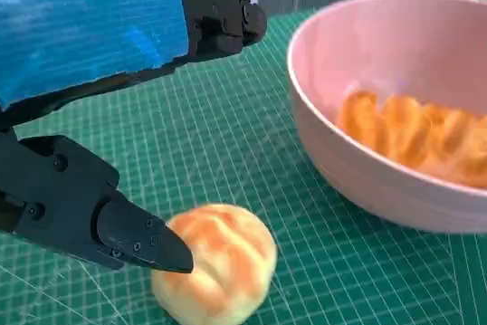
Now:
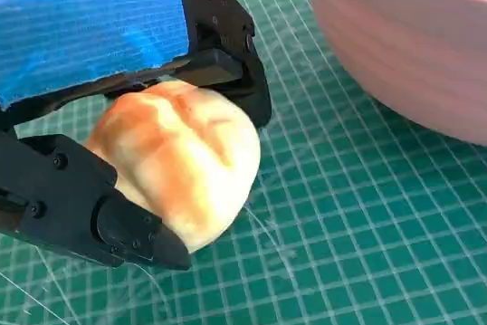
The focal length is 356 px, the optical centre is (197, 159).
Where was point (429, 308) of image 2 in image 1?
out of view
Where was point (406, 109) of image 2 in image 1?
[356, 201]
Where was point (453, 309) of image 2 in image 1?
out of view
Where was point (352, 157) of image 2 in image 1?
[322, 227]
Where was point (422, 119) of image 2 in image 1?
[365, 207]
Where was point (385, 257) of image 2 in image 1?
[346, 294]
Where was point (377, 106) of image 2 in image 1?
[336, 190]
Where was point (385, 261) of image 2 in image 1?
[346, 297]
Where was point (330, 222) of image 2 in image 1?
[311, 271]
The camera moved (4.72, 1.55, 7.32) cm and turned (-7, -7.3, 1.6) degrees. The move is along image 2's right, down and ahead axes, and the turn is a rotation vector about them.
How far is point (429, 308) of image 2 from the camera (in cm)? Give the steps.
In image 1: out of view, so can't triangulate
Depth: about 12.8 cm
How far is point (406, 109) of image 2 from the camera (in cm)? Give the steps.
In image 1: (356, 201)
Lens distortion: small
With the camera's turn undone = (356, 201) rotated by (7, 7.3, -1.6) degrees = (413, 153)
Parallax in y = 153 - 109 = 44 px
Pixels from centre = 153 - 159 = -6 px
Depth = (focal length * move down - pixels from centre * move ahead) / parallax = (356 * 1.55 - (-6) * 7.32) / 44 = (551.8 - (-43.92)) / 44 = 595.72 / 44 = 13.5 cm
